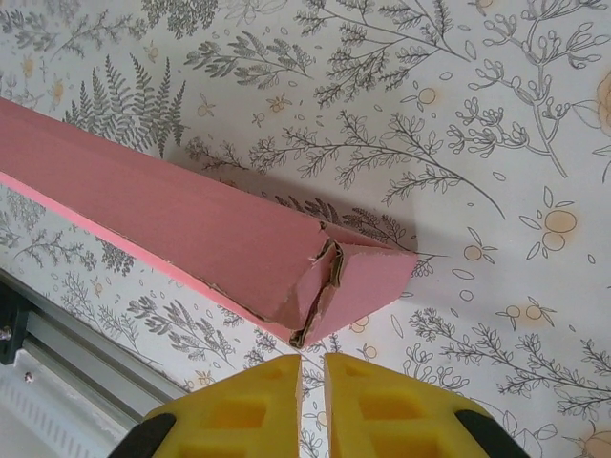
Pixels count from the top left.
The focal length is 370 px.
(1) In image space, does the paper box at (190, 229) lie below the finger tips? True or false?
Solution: False.
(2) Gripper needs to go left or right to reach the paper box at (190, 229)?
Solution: Left.
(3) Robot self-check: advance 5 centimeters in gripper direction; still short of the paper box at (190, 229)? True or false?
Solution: False.
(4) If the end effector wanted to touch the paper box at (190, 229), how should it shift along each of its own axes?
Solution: Left: 3.4 centimeters / up: 2.7 centimeters / forward: 2.6 centimeters.
